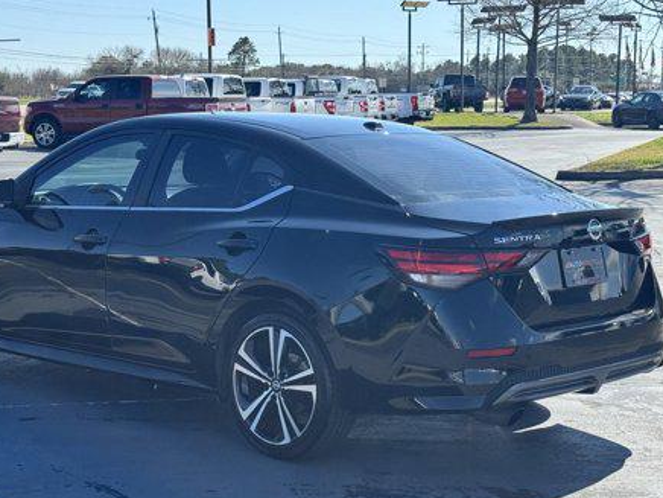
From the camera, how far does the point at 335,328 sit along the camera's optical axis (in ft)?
17.7

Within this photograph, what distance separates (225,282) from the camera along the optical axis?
19.2ft

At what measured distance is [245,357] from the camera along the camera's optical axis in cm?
581

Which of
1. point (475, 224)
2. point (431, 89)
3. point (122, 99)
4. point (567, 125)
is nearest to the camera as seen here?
point (475, 224)

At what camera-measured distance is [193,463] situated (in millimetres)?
5729

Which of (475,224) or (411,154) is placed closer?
(475,224)

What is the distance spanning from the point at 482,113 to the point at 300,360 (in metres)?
56.5

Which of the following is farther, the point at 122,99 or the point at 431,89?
the point at 431,89

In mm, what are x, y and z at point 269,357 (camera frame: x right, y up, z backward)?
(-291, -510, -5735)

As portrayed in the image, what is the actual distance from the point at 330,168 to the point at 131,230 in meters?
1.22

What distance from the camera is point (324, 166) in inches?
229

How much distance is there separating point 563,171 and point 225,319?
1733 centimetres

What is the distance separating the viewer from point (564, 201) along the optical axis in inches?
232

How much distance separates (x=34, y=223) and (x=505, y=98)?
2385 inches

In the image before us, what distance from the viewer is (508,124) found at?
1882 inches

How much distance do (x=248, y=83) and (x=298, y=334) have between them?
3414cm

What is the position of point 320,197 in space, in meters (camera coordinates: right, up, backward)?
(-0.05, 0.24, -5.71)

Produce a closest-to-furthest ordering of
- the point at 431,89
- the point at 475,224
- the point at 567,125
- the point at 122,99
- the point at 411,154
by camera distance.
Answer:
the point at 475,224
the point at 411,154
the point at 122,99
the point at 567,125
the point at 431,89

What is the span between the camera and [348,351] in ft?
17.6

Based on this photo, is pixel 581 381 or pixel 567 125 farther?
pixel 567 125

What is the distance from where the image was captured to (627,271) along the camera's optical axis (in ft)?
19.1

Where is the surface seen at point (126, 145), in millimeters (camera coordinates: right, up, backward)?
(-1123, 567, -6677)

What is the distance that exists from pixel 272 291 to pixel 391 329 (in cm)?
69
